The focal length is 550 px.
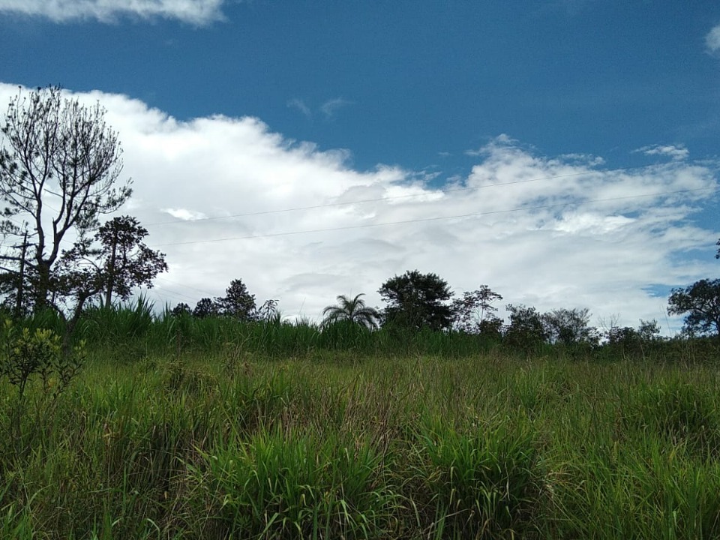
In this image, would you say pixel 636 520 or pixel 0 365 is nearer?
pixel 636 520

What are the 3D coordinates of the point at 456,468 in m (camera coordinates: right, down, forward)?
(0.59, 1.23, 3.41)

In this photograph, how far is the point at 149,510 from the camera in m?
3.46

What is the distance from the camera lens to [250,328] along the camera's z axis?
10836 millimetres

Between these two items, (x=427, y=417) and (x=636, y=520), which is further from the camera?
(x=427, y=417)

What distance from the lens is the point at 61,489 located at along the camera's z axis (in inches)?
135

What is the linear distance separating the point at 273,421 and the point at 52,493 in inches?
60.3

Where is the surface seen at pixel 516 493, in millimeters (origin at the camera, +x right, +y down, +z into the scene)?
(964, 1383, 3416)

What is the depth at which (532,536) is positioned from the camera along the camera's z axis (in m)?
3.32

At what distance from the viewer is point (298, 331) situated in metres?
12.7

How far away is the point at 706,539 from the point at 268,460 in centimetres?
244

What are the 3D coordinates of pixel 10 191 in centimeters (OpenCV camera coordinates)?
(-1346, -301, 2114)

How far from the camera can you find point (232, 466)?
3269 mm

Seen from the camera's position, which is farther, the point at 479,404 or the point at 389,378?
the point at 389,378

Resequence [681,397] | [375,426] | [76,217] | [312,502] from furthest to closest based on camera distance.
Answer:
1. [76,217]
2. [681,397]
3. [375,426]
4. [312,502]

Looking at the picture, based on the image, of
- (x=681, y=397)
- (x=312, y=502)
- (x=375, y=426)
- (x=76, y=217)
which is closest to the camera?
(x=312, y=502)

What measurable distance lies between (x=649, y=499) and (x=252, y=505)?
7.84ft

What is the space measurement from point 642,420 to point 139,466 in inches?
162

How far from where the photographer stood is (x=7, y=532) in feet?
9.82

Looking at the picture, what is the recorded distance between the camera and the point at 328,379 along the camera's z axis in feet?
18.1

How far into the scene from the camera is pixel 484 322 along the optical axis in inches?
746

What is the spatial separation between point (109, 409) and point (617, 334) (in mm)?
13528

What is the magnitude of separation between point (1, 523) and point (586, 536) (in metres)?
3.39
